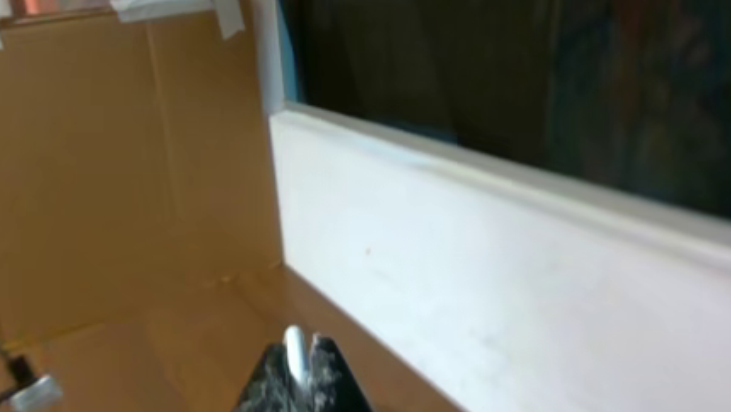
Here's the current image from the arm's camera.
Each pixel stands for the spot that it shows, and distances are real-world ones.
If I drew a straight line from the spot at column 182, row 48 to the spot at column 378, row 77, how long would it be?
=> approximately 0.384 m
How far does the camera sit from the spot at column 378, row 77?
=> approximately 1.082 m
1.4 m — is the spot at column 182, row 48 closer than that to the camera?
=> yes
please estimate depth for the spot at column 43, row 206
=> approximately 0.965 m
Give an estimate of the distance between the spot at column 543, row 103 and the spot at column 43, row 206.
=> approximately 1.027 m
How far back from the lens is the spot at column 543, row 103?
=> approximately 1.212 m
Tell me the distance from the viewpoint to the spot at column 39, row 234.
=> approximately 0.976 m
